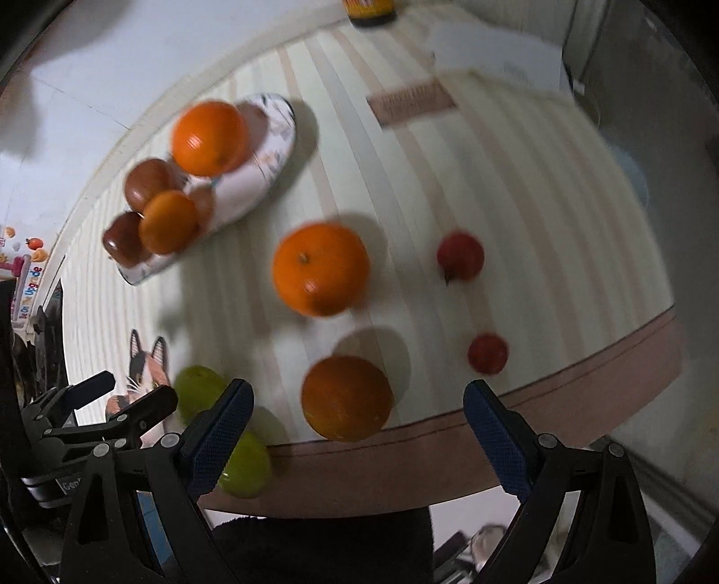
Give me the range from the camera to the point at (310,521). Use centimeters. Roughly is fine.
20
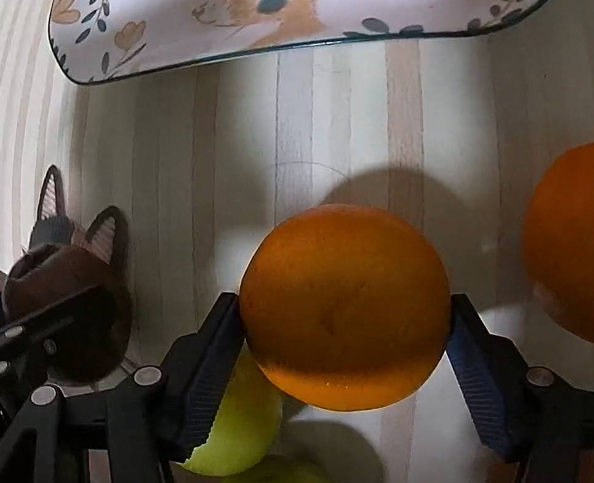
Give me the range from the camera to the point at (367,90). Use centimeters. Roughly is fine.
13
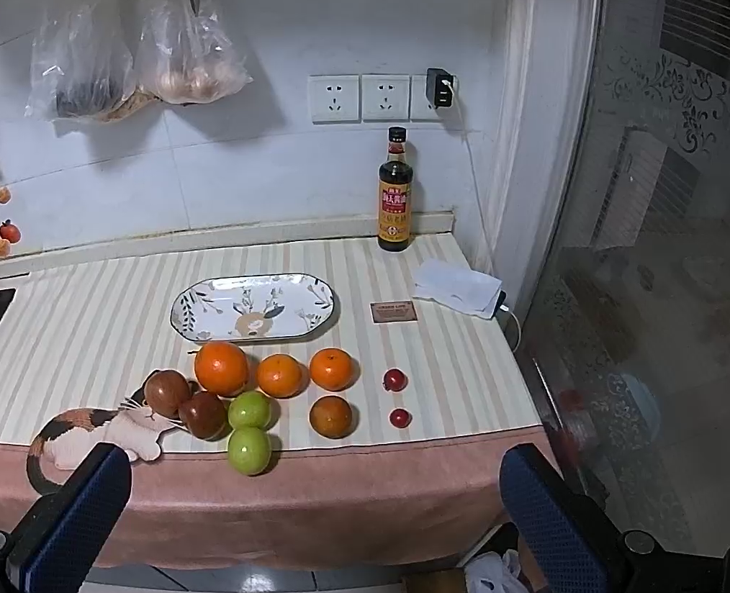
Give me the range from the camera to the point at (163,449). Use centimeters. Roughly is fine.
54
